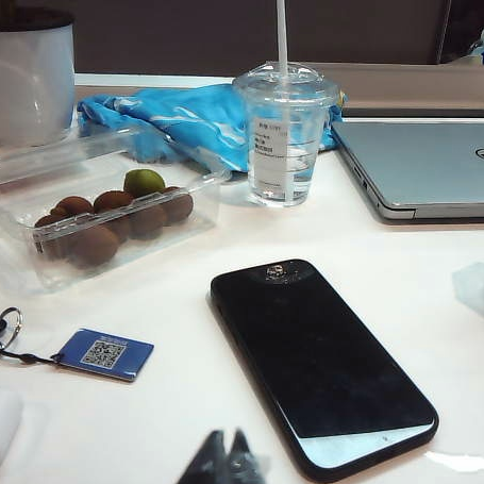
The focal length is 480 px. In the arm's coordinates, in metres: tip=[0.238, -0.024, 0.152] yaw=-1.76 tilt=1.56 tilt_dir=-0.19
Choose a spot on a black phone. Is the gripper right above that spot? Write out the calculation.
Black phone: pixel (323, 367)
Going straight down, the gripper lands: below the picture
Gap right in the picture ≈ 0.040 m
Gap up in the picture ≈ 0.148 m
Picture right, in the arm's axes = (cos(yaw), sin(yaw)) = (cos(-1.76), sin(-1.76)) = (-0.188, -0.982)
Picture up, in the arm's axes = (-sin(yaw), cos(yaw)) = (0.982, -0.188)
Move = gap right × picture right + gap up × picture up = 0.040 × (-0.188, -0.982) + 0.148 × (0.982, -0.188) = (0.138, -0.067) m
Goal = tip + move = (0.238, -0.024) + (0.138, -0.067) = (0.376, -0.091) m
Length of the move = √(0.138² + (-0.067)²) = 0.153 m
Lined up (within 0.02 m)? 0.153 ≥ 0.02, so no
